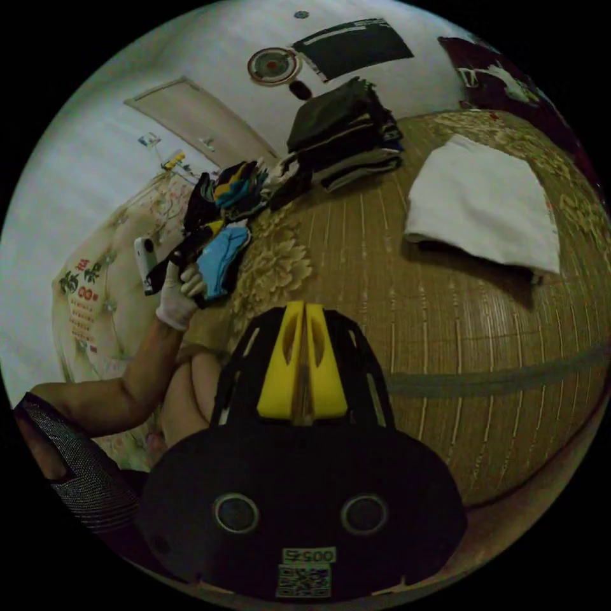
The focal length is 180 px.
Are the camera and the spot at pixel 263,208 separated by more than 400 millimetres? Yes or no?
Yes.
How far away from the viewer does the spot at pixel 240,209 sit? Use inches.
36.5 inches.
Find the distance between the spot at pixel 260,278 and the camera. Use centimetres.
69.5 centimetres.
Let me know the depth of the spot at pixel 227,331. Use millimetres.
714 millimetres.
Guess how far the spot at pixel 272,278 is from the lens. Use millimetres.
648 millimetres.
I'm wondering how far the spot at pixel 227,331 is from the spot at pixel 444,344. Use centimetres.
73.7 centimetres.
